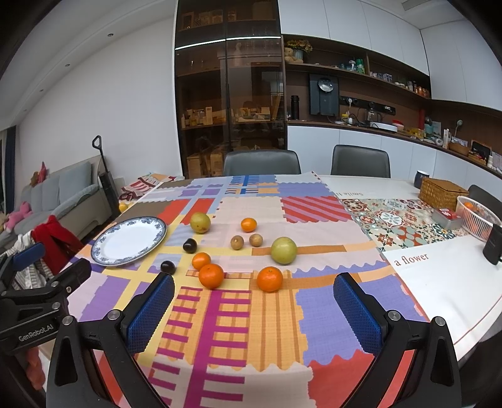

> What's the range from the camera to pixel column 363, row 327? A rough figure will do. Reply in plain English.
Along the camera's viewing axis, pixel column 363, row 327 is 6 cm out.
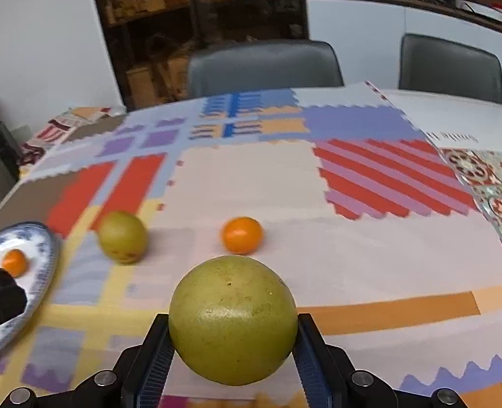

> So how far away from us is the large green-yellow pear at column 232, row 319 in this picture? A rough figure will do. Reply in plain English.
Relative to the camera, the large green-yellow pear at column 232, row 319 sits at a depth of 9 cm.
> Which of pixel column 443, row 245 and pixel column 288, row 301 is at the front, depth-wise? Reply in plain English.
Of pixel column 443, row 245 and pixel column 288, row 301, the one in front from the camera's view is pixel column 288, row 301.
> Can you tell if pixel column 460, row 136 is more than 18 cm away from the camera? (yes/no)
Yes
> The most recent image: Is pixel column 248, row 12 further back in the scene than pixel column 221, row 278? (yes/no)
Yes
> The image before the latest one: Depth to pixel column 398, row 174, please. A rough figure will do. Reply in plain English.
The camera's distance to pixel column 398, row 174 comes out to 129 cm.
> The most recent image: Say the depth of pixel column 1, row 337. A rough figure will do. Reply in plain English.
Relative to the camera, pixel column 1, row 337 sits at a depth of 19 cm.
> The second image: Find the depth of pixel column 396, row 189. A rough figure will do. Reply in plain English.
Pixel column 396, row 189 is at a depth of 32 cm.
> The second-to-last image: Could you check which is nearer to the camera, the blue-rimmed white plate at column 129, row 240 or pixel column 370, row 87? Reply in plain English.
Of pixel column 370, row 87 and the blue-rimmed white plate at column 129, row 240, the one nearer the lens is the blue-rimmed white plate at column 129, row 240.
